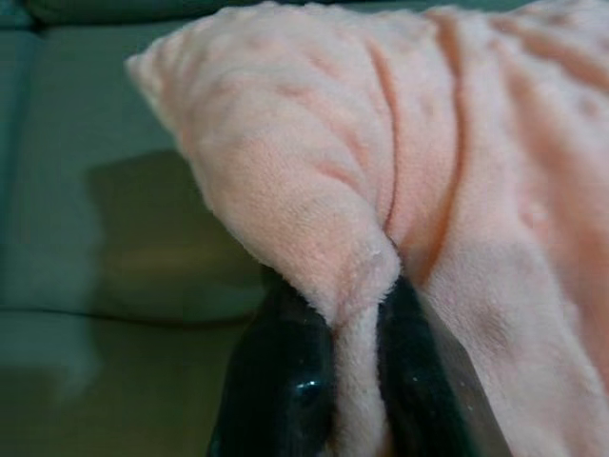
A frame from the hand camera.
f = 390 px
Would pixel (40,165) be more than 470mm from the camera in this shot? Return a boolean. False
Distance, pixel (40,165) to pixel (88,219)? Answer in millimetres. 74
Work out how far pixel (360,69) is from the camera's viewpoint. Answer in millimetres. 121
